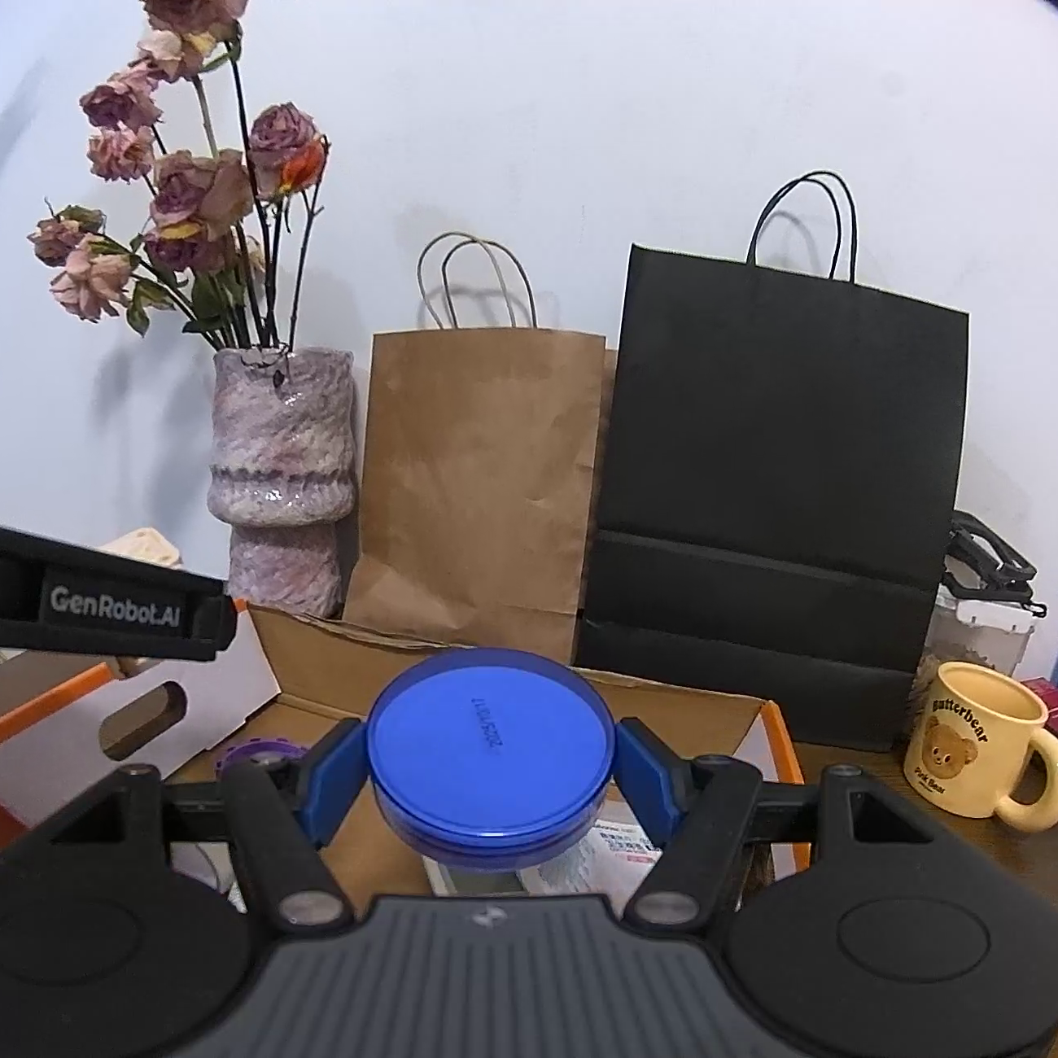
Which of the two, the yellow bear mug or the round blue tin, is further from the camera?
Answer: the yellow bear mug
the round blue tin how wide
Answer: 5.7 cm
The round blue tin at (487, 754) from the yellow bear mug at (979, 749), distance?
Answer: 35.1 cm
